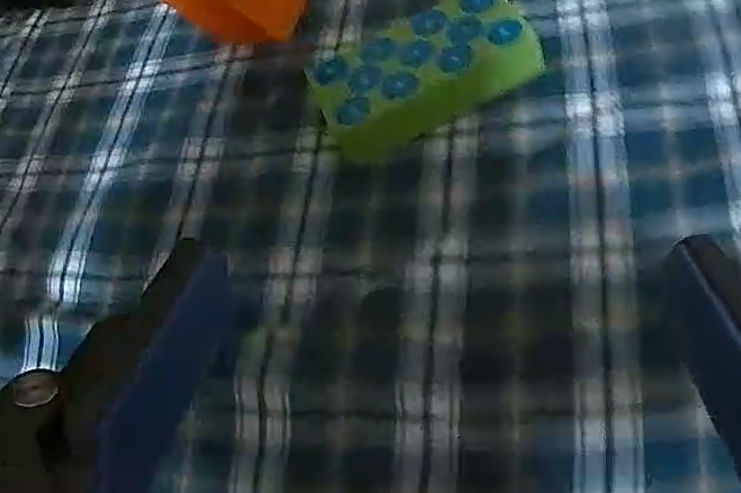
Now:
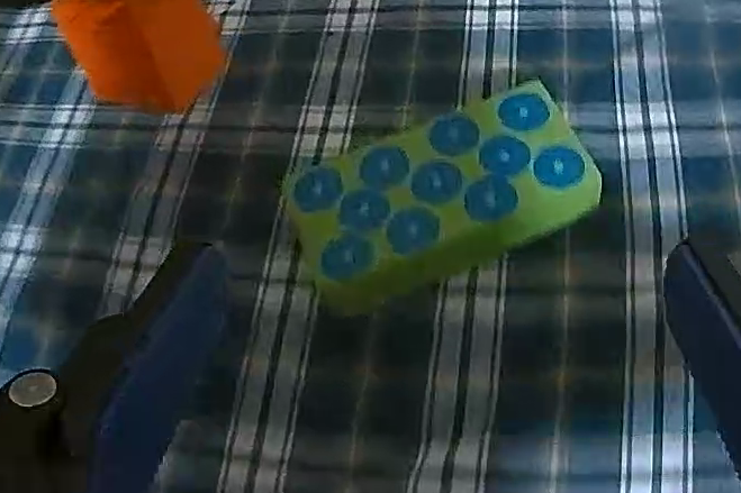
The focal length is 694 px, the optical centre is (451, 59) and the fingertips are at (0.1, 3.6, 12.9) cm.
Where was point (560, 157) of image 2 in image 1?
[505, 26]
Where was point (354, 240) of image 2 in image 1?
[358, 98]
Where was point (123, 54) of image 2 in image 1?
[220, 13]
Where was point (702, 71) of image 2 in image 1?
out of view
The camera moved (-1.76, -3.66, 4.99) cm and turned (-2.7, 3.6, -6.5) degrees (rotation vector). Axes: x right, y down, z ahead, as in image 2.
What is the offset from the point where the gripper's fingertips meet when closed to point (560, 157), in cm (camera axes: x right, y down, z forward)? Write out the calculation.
Match in image 1: (505, 26)
Lens distortion: small
With the camera's turn undone = (505, 26) rotated by (2.7, -3.6, 6.5) degrees = (467, -3)
Parallax in y = -3 - 157 = -160 px
Pixels from centre = -3 - 59 = -62 px
Depth = (focal length * move down - pixels from centre * move ahead) / parallax = (694 * (-3.66) - (-62) * 4.99) / (-160) = (-2540.04 - (-309.38)) / (-160) = -2230.66 / (-160) = 13.9 cm
Right of the camera = (x - centre x) * depth / focal length = (560 - 451) * 13.9 / 694 = 2.2 cm
Down from the camera = (y - centre y) * depth / focal length = (157 - 59) * 13.9 / 694 = 2.0 cm
Offset = (right, down, depth) - fingertips = (2.2, 2.0, 13.9) - (0.1, 3.6, 12.9) = (2.1, -1.6, 1.0) cm
If I closed now, would that point be between the fingertips? maybe
